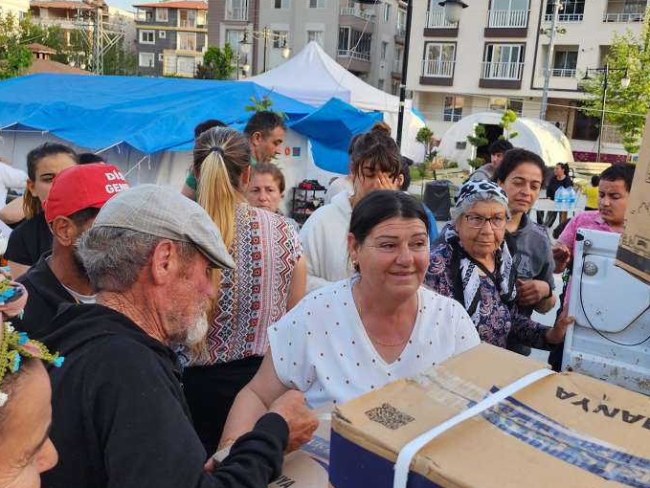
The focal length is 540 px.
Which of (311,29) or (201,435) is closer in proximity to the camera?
(201,435)

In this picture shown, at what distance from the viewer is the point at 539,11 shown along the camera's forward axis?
31.1m

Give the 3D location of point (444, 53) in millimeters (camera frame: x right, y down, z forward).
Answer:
(7926, -12650, 34777)

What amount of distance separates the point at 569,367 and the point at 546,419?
2765 mm

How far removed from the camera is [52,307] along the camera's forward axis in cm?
213

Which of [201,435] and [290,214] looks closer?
[201,435]

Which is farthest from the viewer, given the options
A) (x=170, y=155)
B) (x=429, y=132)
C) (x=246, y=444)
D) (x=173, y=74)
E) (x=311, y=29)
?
(x=173, y=74)

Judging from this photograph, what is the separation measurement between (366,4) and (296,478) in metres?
11.7

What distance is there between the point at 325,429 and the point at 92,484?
0.66m

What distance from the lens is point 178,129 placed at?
10.7 metres

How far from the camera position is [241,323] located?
2.61 meters

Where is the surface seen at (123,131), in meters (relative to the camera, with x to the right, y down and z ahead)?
(-3.90, -2.19, 10.61)

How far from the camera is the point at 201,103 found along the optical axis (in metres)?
11.5

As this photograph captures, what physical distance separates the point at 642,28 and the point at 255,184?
96.2ft

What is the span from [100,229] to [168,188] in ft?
0.74

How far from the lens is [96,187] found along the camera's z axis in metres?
2.29

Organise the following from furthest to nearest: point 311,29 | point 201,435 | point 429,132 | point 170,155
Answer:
point 311,29, point 429,132, point 170,155, point 201,435

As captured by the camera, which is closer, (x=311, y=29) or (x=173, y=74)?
(x=311, y=29)

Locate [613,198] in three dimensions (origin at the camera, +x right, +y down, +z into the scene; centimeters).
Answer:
(227, -36, 414)

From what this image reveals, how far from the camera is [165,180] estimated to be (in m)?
11.3

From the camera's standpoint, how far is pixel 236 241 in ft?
8.68

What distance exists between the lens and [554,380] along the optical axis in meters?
1.27

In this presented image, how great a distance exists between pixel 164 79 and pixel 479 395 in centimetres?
1391
